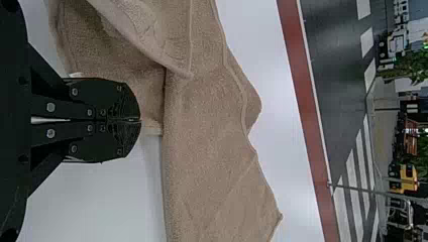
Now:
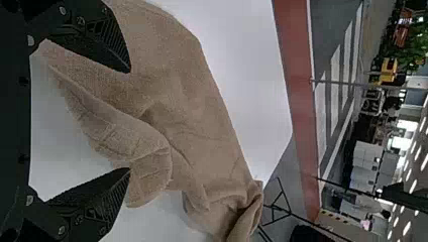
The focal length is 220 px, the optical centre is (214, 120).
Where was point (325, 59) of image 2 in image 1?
[340, 164]
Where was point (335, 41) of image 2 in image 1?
[347, 147]
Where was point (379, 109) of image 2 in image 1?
[409, 221]
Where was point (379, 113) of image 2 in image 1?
[410, 226]
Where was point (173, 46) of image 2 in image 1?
[235, 175]
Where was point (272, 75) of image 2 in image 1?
[305, 192]
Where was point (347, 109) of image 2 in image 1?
[372, 219]
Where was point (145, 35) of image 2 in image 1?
[219, 168]
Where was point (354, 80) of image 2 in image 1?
[374, 187]
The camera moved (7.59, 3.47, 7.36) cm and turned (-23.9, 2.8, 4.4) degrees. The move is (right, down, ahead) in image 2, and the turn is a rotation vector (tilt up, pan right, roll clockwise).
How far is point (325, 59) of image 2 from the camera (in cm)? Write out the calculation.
Match in image 1: (340, 164)
Lens distortion: small
Without the rotation = (340, 164) rotated by (23.9, -2.8, -4.4) degrees = (327, 62)
Shift in y = 62 - 59 = 3 px, too small to triangulate
Depth ≈ 376.0 cm
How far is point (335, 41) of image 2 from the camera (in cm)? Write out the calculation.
Match in image 1: (347, 147)
Lens distortion: small
Without the rotation = (347, 147) rotated by (23.9, -2.8, -4.4) degrees = (336, 43)
Shift in y = 43 - 41 = 2 px, too small to triangulate
Depth ≈ 405.7 cm
